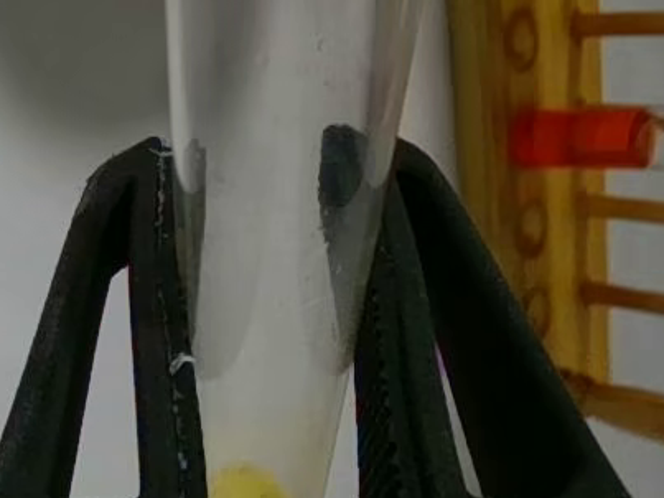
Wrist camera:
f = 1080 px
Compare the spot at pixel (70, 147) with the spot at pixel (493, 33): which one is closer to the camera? The spot at pixel (70, 147).
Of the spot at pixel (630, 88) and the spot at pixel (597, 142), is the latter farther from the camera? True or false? False.
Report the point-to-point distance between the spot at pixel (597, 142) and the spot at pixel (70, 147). Around 158 millimeters.
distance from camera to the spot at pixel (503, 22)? Around 327 millimeters.
